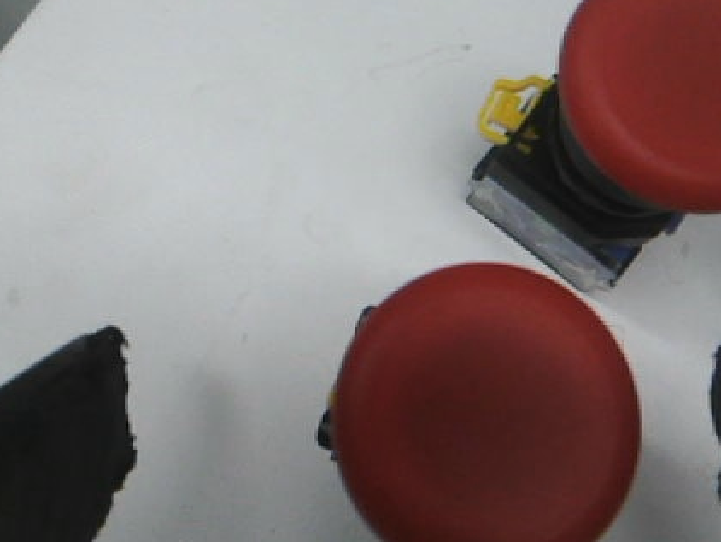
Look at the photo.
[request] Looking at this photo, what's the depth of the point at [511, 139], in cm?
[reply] Roughly 14.9 cm
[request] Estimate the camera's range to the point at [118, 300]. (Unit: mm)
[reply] Roughly 182 mm
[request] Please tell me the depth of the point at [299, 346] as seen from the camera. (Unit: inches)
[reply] Roughly 7.1 in
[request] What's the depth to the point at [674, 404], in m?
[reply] Roughly 0.177 m
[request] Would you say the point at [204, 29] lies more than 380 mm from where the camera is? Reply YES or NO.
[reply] NO
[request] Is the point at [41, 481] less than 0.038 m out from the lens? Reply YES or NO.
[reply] NO
